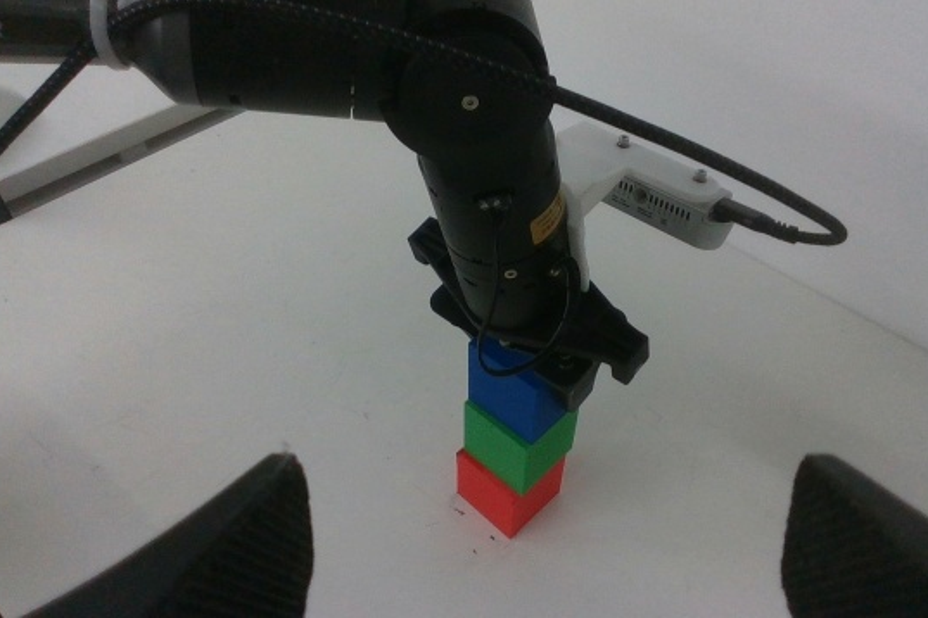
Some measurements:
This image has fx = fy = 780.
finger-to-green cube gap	0.341 m
